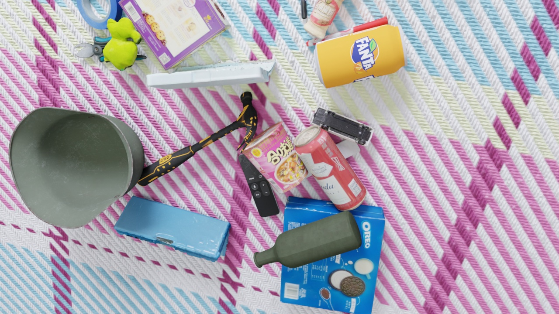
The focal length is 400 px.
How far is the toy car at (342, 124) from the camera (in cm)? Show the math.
Edges: (313, 115), (371, 138)
True size ≈ 11.4 cm
Size in pixels = √((371 - 313)² + (138 - 115)²) = 62 px
Distance from the camera = focal length · true size / size in pixels = 400 · 11.4 / 62 = 73.5 cm
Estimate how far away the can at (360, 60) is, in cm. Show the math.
Edges: (316, 68), (404, 47)
True size ≈ 15.0 cm
Size in pixels = √((404 - 316)² + (68 - 47)²) = 90 px
Distance from the camera = focal length · true size / size in pixels = 400 · 15.0 / 90 = 66.7 cm
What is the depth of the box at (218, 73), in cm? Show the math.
Edges: (146, 79), (272, 69)
True size ≈ 22.0 cm
Size in pixels = √((272 - 146)² + (79 - 69)²) = 126 px
Distance from the camera = focal length · true size / size in pixels = 400 · 22.0 / 126 = 69.8 cm
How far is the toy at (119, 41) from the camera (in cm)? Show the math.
Edges: (122, 17), (122, 70)
True size ≈ 9.8 cm
Size in pixels = 70 - 17 = 53 px
Distance from the camera = focal length · true size / size in pixels = 400 · 9.8 / 53 = 74.0 cm
